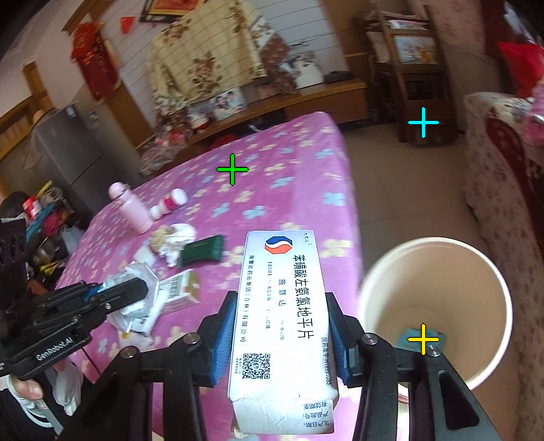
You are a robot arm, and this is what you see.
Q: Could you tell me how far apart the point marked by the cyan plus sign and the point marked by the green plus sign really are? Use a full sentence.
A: The point marked by the cyan plus sign and the point marked by the green plus sign are 1122 mm apart.
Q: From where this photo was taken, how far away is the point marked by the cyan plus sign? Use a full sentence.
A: The camera is separated from the point marked by the cyan plus sign by 955 mm.
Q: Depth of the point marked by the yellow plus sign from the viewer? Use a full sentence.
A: The range from the camera to the point marked by the yellow plus sign is 342 mm.
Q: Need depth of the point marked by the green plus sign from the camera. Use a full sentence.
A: The distance from the camera to the point marked by the green plus sign comes out to 598 mm.
